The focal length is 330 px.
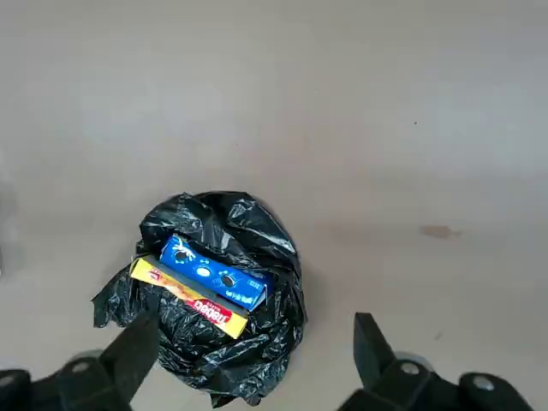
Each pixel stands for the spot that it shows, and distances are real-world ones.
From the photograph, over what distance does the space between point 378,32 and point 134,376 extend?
1.867 ft

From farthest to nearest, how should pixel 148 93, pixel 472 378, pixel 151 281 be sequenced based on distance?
pixel 148 93 > pixel 151 281 > pixel 472 378

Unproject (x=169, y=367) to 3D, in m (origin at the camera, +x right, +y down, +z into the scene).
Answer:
(-0.199, 0.295, 0.618)

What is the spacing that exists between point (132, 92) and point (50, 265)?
1.186 feet

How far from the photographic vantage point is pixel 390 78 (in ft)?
1.754

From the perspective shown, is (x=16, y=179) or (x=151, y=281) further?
(x=16, y=179)

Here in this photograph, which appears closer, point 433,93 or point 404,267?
point 433,93

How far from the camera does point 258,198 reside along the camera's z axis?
579 millimetres

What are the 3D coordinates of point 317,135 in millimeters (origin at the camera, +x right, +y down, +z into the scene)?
(70, -125, 556)

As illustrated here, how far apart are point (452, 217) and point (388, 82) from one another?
257mm

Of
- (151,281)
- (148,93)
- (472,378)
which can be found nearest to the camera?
(472,378)

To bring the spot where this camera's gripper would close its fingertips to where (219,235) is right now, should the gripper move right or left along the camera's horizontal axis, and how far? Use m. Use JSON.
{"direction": "left", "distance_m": 0.073}

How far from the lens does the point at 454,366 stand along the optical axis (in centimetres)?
63.2

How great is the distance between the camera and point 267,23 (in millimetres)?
524

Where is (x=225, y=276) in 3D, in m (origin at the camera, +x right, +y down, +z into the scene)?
(-0.082, 0.110, 0.546)

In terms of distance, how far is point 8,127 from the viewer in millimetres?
570

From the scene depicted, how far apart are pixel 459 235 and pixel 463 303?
132 millimetres

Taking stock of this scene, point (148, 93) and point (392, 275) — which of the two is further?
point (392, 275)

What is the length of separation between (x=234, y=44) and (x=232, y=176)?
0.213 metres

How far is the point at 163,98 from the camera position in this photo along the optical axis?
1.812ft

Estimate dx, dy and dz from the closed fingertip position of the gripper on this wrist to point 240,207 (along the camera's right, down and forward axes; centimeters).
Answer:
(-5.0, -5.5, 39.0)

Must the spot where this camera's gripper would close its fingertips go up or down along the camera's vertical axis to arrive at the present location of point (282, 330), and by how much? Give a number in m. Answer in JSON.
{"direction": "down", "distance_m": 0.164}

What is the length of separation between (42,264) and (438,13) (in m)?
0.813

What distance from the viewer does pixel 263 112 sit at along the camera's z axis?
55.2cm

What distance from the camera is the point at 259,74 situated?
1.772ft

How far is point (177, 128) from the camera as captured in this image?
1.841 feet

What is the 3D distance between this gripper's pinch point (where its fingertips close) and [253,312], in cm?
48.1
